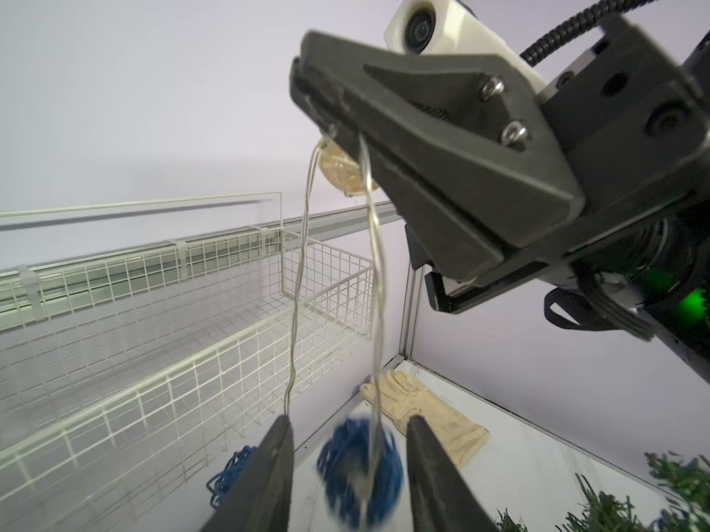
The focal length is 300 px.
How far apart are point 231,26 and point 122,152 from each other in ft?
0.493

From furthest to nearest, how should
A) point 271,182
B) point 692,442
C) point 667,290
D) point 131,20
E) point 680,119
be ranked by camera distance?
point 692,442 → point 271,182 → point 131,20 → point 667,290 → point 680,119

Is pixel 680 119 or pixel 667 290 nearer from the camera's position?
pixel 680 119

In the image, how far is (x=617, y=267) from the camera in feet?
0.426

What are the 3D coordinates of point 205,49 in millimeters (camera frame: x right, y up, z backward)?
(-134, 183, -267)

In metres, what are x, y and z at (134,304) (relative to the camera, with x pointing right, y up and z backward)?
(-0.193, -0.031, -0.263)

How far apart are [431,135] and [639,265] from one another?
121mm

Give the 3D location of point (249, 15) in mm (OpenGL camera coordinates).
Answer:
(-104, 231, -291)

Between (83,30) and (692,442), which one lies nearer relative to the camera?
(83,30)

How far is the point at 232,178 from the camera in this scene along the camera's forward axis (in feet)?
1.046

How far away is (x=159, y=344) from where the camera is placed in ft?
1.011

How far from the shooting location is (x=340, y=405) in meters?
0.644

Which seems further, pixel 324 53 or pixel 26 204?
pixel 26 204

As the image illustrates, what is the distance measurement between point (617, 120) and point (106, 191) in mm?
313

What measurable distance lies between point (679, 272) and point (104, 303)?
14.76 inches

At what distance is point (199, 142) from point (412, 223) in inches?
10.49

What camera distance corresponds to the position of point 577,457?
0.577 m

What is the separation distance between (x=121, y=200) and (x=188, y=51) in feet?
0.436

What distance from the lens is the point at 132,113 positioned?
0.237 metres

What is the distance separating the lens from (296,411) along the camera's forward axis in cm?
52.5

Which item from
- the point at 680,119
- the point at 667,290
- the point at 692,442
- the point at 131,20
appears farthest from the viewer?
the point at 692,442

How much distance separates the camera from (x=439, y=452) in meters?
0.079

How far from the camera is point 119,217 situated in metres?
0.249
